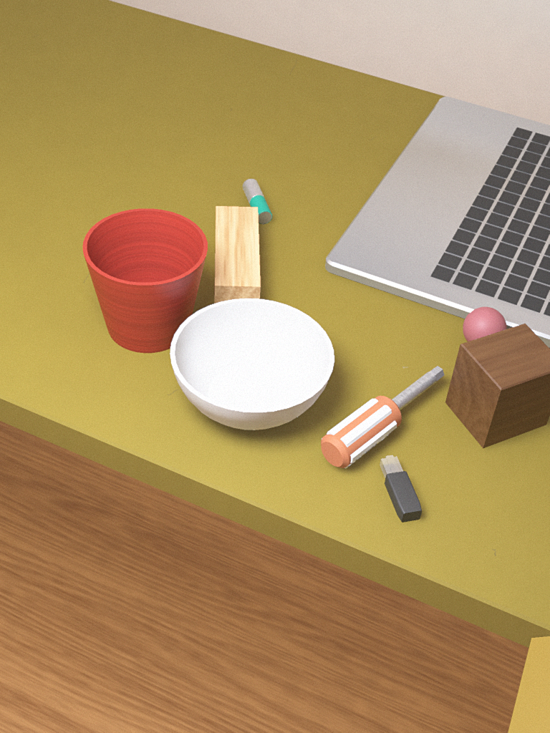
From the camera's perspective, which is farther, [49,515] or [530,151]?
[49,515]

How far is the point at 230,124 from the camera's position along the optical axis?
100.5 cm

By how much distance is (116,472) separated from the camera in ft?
5.381

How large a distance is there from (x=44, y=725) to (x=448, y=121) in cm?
91.3

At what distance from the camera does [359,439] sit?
0.690 m

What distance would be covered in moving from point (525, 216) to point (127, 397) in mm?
398

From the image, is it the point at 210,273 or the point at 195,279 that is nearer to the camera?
the point at 195,279

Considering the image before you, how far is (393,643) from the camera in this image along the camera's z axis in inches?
57.12

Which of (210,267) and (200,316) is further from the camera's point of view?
(210,267)

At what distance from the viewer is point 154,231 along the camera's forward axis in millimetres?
776

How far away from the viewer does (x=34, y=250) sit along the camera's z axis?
848 mm

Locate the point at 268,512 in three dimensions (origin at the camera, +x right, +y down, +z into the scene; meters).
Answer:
(-0.004, 0.097, 0.674)

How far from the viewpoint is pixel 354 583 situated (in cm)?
151.9

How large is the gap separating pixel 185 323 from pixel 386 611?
2.897ft

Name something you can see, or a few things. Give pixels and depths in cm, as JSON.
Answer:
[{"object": "battery", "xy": [257, 200], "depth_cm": 89.3}, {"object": "bowl", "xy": [251, 362], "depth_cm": 76.0}]

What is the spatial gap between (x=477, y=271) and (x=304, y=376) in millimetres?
197

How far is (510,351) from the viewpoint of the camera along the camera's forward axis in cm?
70.5

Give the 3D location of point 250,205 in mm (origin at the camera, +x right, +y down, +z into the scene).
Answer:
(-22, -142, 902)
